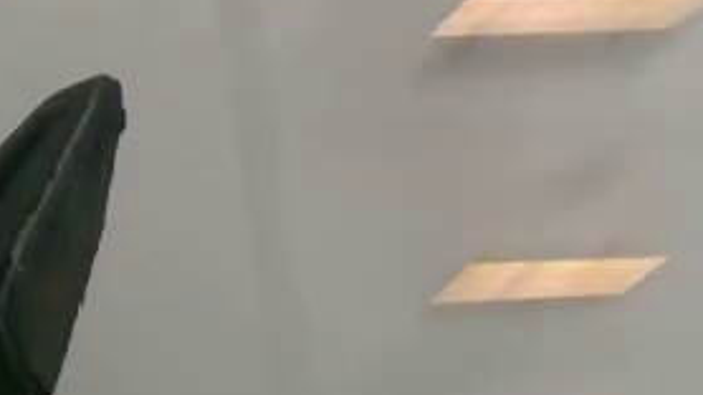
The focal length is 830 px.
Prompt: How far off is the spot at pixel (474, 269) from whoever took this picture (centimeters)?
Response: 65.9 centimeters.

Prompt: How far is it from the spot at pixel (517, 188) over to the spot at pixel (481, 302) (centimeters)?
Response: 12.7 centimeters.

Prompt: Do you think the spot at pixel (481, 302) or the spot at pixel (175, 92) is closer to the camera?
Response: The spot at pixel (175, 92).

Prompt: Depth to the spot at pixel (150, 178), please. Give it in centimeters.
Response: 59.2 centimeters.

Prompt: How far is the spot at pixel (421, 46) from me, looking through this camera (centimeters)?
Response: 52.3 centimeters.

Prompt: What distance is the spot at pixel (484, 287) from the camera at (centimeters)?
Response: 67.5 centimeters.

